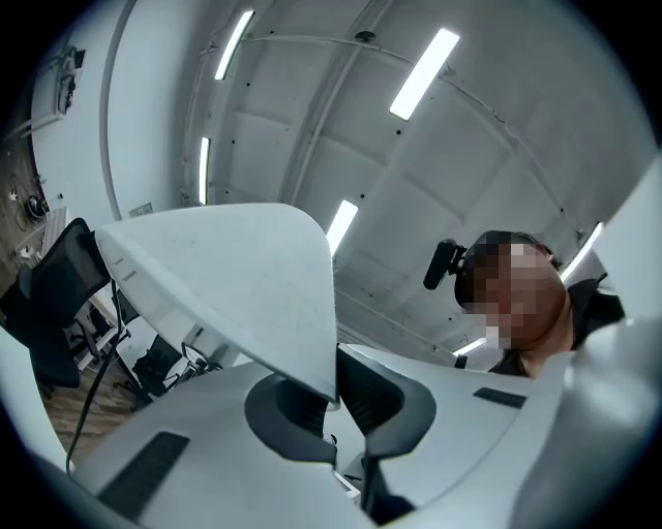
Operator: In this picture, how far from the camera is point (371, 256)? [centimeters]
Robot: 293.0 centimeters.
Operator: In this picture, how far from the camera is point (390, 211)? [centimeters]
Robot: 237.9 centimeters.
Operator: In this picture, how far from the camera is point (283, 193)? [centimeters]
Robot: 250.4 centimeters.
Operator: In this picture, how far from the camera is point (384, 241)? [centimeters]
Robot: 268.5 centimeters.
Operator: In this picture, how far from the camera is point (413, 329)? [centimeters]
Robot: 364.4 centimeters.
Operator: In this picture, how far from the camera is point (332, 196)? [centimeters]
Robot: 247.9 centimeters.
